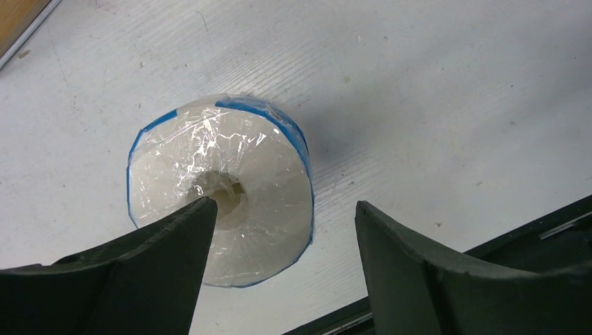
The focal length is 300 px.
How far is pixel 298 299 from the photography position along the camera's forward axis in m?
0.300

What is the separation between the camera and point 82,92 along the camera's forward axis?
25.9 centimetres

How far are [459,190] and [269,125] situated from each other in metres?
0.198

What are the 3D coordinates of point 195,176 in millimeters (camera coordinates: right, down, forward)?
(-53, 3, 163)

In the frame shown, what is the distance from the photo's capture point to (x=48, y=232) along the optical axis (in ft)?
0.957

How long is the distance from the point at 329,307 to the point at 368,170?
0.474 feet

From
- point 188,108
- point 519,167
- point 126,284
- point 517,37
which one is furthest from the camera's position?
point 519,167

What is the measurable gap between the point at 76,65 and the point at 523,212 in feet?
1.359

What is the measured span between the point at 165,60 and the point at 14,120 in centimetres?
15.1

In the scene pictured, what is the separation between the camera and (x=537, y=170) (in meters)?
0.262

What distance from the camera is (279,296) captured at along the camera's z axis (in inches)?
11.82

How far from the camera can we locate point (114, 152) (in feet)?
0.889

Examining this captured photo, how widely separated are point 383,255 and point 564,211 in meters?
0.274

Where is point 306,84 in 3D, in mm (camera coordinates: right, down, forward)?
(10, -72, 252)

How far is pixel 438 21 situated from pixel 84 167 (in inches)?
13.01

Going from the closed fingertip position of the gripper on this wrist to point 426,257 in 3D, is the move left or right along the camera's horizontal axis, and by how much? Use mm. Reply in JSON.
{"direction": "right", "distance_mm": 39}

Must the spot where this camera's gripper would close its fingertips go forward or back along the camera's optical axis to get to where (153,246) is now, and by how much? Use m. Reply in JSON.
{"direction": "back", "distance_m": 0.063}

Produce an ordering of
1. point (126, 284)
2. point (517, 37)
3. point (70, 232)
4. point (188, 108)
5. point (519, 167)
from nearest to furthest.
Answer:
point (126, 284) < point (188, 108) < point (517, 37) < point (519, 167) < point (70, 232)

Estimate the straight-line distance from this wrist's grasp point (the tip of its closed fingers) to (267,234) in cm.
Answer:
3.1

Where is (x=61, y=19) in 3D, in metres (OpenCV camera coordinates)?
(-0.192, -0.125, 0.246)

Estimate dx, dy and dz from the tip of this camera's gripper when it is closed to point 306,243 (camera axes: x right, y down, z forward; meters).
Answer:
(0.012, 0.024, 0.023)

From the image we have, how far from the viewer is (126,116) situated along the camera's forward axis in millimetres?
263

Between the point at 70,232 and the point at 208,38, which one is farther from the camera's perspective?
the point at 70,232

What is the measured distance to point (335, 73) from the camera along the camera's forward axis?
0.817ft

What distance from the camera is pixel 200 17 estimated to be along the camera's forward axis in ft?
0.795
